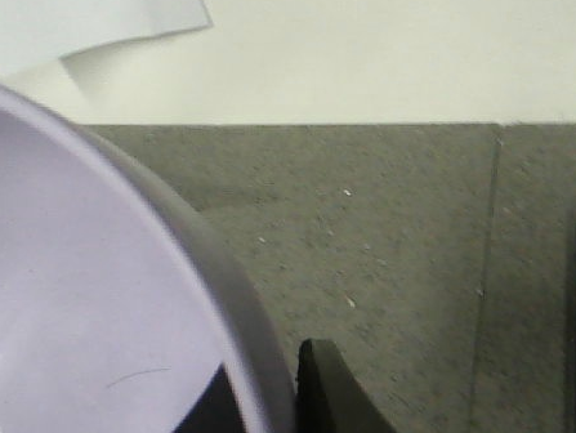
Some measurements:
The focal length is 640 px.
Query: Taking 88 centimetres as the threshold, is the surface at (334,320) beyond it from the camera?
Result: no
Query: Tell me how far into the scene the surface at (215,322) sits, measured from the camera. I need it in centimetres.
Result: 8
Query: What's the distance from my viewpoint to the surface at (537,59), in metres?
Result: 0.48
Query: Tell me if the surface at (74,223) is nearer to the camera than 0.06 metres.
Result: no
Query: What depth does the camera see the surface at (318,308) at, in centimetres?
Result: 47
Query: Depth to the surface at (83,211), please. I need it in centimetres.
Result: 14
